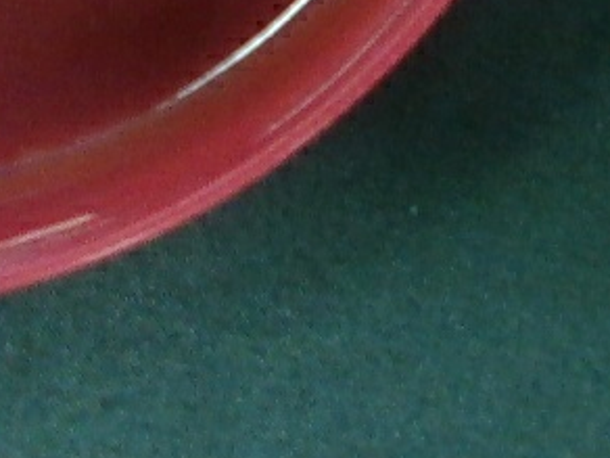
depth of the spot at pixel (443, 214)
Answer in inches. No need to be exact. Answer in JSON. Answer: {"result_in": 6}
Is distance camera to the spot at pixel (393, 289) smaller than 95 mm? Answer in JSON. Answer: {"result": false}
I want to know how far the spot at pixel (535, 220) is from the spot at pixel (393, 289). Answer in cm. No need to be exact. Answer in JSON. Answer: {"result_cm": 2}
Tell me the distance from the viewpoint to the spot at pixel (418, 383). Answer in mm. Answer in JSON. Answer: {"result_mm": 160}
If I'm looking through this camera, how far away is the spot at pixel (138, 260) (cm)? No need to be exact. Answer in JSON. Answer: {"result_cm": 16}
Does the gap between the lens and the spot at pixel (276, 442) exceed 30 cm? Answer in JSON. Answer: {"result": false}
